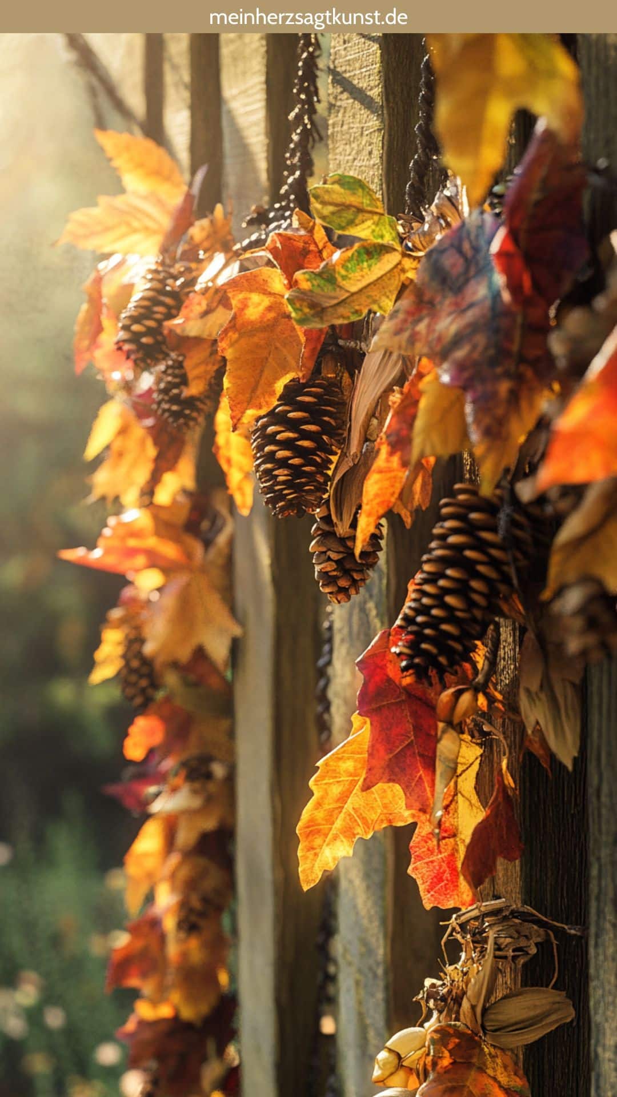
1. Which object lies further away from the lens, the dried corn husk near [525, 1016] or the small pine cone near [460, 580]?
the dried corn husk
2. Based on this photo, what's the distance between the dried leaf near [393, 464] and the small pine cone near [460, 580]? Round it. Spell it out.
six centimetres
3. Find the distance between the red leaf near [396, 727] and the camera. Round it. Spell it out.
sixty-three centimetres
